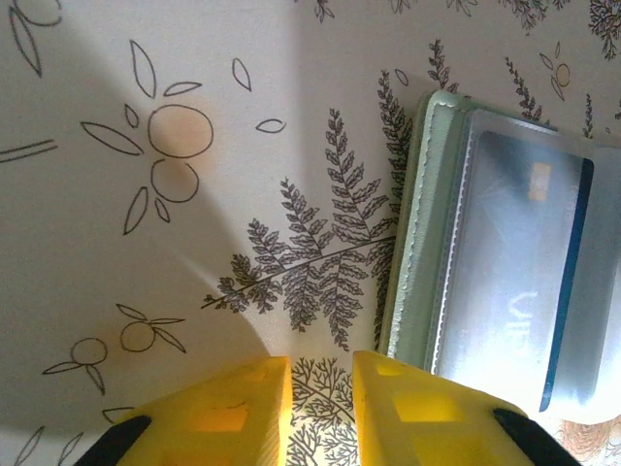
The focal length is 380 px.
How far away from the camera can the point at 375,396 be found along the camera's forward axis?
71mm

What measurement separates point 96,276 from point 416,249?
0.245ft

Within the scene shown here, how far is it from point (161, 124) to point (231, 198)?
0.020 meters

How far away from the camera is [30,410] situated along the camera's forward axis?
0.235 feet

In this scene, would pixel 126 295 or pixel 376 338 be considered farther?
pixel 376 338

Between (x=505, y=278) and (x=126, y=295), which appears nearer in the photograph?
(x=126, y=295)

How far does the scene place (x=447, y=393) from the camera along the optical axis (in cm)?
7.1

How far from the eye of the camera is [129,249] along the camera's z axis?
0.076m

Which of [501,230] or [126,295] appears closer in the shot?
[126,295]

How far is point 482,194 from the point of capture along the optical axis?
10.2cm

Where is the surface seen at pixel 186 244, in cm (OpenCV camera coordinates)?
(-2.7, 0.2, 8.1)

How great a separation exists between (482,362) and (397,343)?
0.030 meters

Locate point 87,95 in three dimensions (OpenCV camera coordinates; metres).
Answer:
(-0.042, -0.026, 0.070)

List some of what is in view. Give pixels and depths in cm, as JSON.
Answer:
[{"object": "card holder", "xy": [412, 252], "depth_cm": 10.0}, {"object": "credit card", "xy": [529, 272], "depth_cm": 11.4}]

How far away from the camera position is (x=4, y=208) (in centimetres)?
6.6

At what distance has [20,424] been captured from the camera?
0.234ft

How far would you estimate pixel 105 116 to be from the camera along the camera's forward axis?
0.071 metres

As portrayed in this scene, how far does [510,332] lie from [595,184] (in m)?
0.056
